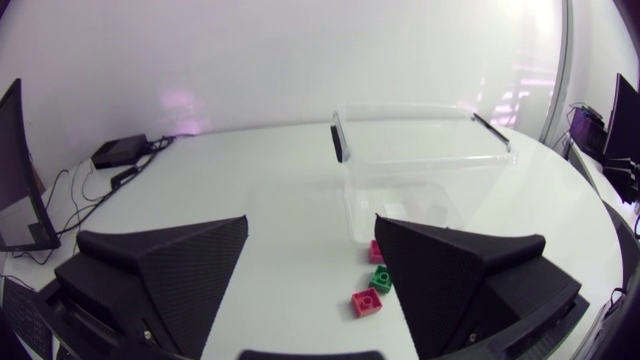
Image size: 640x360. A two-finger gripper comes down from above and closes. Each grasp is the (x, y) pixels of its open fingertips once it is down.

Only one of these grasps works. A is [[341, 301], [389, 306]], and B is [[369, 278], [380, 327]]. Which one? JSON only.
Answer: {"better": "A", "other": "blocked"}

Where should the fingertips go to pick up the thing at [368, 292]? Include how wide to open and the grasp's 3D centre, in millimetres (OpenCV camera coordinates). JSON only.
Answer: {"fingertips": [[345, 310], [383, 298]], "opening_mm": 56, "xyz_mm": [74, 192, 258]}

